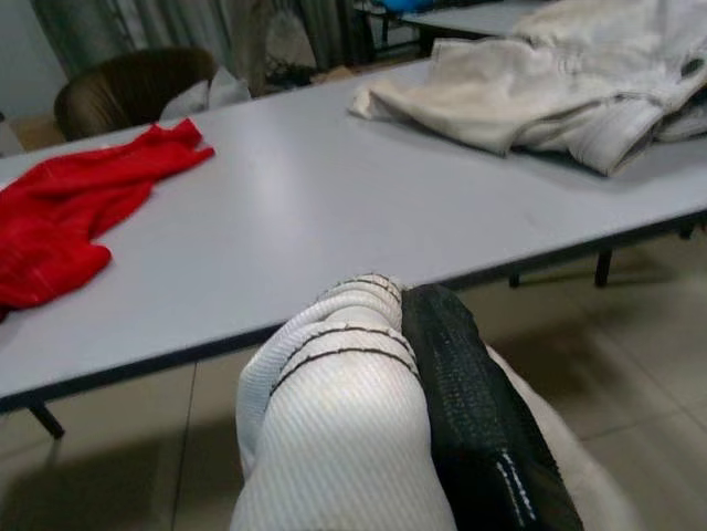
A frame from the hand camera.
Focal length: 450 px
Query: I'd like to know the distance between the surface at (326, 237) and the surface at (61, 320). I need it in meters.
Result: Looks like 0.210 m.
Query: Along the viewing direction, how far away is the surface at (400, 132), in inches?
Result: Approximately 21.8 in.
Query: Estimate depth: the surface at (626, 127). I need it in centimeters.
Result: The camera is 35.7 cm from the surface at (626, 127).
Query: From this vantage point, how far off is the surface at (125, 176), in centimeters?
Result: Depth: 53.2 cm.
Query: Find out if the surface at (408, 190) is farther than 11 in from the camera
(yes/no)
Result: yes
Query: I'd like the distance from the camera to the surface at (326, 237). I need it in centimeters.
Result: About 37.4 cm.
